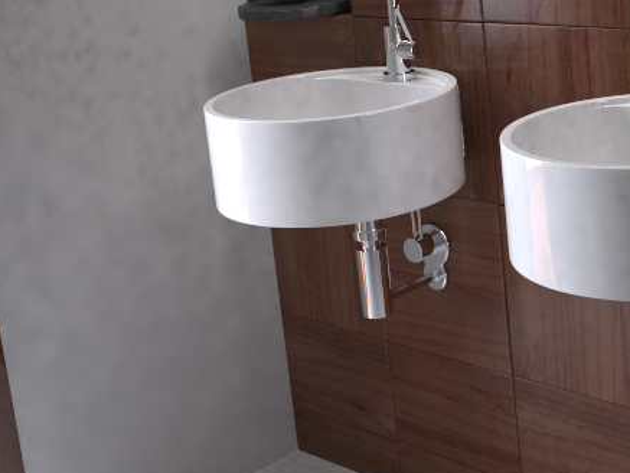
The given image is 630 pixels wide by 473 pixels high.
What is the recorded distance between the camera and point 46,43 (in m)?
2.28

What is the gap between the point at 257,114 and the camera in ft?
7.40

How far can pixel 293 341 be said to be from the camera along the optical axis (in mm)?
2733

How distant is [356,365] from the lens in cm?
260

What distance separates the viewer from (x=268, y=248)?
2687mm

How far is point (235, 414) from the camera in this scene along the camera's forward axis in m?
2.70

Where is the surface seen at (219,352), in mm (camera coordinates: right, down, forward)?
(-186, 230, 2643)

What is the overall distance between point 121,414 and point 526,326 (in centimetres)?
80

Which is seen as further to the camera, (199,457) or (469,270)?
(199,457)

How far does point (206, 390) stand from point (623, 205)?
4.37ft

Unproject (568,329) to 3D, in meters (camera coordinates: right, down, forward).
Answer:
(0.43, 0.16, 2.14)

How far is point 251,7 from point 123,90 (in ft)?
0.92

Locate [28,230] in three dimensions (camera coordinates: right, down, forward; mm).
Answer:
(-494, -15, 2315)

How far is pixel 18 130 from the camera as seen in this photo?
2.27 metres

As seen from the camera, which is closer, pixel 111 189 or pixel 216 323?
pixel 111 189

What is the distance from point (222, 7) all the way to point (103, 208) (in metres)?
0.45

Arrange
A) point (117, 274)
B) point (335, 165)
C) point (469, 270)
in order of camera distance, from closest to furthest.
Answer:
point (335, 165)
point (469, 270)
point (117, 274)

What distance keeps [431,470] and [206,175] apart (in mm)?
722

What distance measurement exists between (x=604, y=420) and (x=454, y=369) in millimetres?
338

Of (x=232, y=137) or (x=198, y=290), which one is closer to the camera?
(x=232, y=137)

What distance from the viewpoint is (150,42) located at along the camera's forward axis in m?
2.42

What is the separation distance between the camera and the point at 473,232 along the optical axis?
2.24 metres

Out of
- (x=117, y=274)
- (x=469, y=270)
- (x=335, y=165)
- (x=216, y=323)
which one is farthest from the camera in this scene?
(x=216, y=323)
